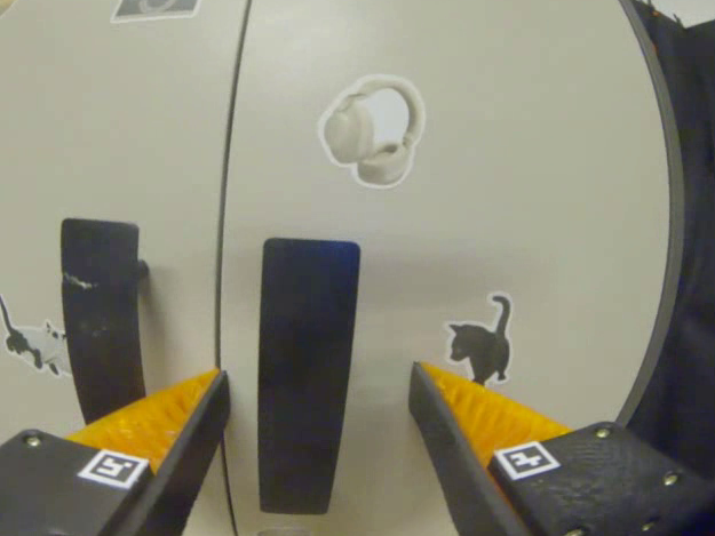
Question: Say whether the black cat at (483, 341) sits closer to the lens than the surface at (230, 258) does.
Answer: no

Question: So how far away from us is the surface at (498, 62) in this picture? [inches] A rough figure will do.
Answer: about 6 in

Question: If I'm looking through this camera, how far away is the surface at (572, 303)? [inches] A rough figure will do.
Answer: about 7 in

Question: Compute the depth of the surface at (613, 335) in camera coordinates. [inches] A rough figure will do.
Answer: about 7 in

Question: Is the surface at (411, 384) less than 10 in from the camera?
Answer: yes

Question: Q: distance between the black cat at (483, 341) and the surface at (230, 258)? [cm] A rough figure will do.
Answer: about 12 cm

